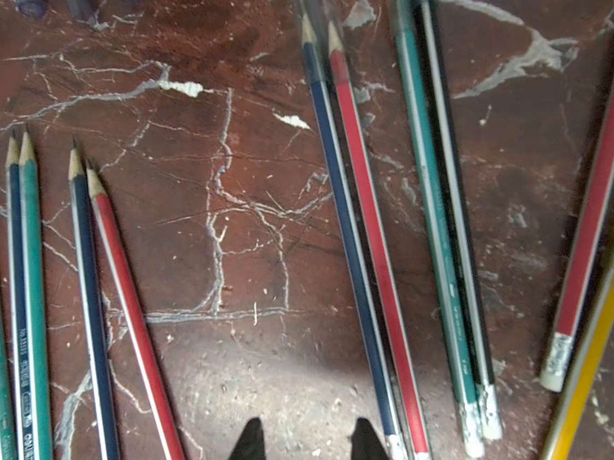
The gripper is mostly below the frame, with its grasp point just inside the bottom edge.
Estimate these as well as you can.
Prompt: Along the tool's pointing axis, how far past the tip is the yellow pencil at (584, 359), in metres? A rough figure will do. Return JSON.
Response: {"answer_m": 0.04}

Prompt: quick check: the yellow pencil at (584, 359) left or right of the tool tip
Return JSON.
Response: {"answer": "right"}

